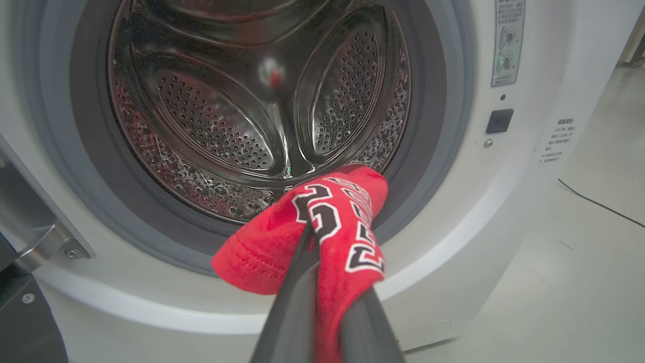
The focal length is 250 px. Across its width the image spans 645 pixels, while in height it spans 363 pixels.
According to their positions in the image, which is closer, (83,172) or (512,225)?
(83,172)

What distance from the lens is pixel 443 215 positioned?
0.849 feet

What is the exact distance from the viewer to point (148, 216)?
210 mm

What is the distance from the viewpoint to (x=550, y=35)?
6.46 inches

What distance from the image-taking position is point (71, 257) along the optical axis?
0.655ft

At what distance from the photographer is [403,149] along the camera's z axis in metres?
0.240

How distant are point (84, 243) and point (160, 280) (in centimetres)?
7.1

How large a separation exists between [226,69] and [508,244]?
496 mm

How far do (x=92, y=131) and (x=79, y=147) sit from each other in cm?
1.8

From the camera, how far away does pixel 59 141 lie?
15.1cm

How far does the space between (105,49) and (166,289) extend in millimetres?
218

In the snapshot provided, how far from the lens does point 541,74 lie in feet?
0.593

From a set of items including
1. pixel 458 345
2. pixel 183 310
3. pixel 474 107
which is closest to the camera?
pixel 474 107

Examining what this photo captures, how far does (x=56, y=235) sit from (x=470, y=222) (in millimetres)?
377

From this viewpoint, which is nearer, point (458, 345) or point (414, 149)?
point (414, 149)

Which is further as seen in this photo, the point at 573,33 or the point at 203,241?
the point at 203,241

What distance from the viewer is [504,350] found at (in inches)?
19.57

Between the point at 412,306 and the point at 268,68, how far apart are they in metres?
0.446

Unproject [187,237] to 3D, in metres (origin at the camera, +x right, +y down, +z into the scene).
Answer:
(-0.128, 0.042, 0.229)

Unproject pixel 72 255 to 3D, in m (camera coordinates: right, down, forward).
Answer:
(-0.214, 0.054, 0.199)

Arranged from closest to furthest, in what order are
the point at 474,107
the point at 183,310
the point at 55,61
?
the point at 55,61
the point at 474,107
the point at 183,310

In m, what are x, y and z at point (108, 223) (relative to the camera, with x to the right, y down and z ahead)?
(-0.173, 0.025, 0.192)

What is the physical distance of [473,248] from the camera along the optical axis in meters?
0.283
